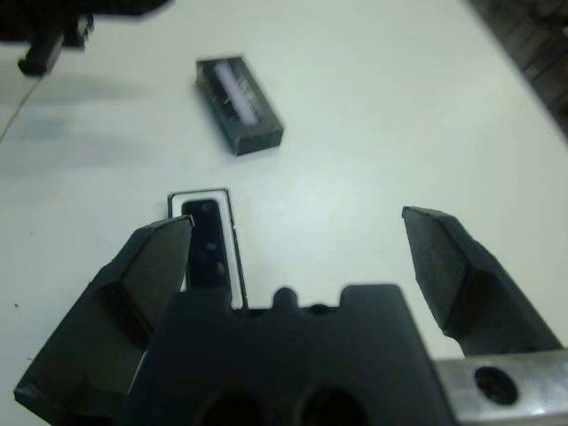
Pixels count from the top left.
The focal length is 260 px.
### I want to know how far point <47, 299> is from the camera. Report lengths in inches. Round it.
7 in

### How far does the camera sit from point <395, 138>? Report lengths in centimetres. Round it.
35 cm

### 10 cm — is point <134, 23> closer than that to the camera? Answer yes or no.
no

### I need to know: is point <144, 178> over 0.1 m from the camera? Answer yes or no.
yes

